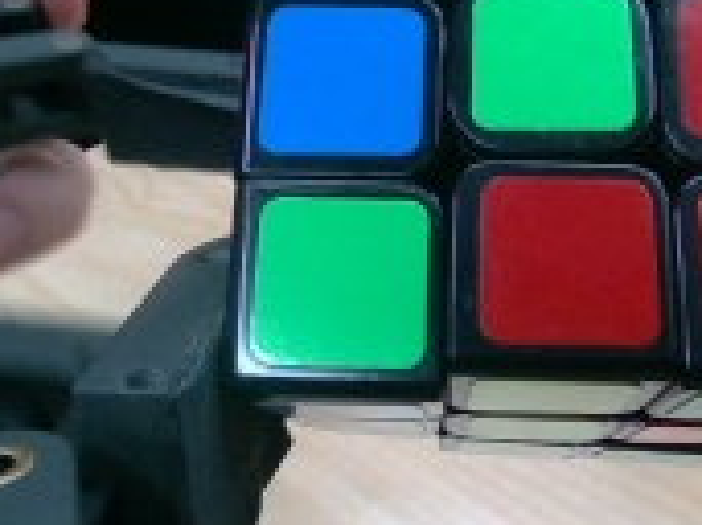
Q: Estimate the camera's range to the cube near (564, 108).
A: The cube near (564, 108) sits about 7.8 cm away.
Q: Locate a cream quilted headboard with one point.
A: I can't spot any cream quilted headboard.
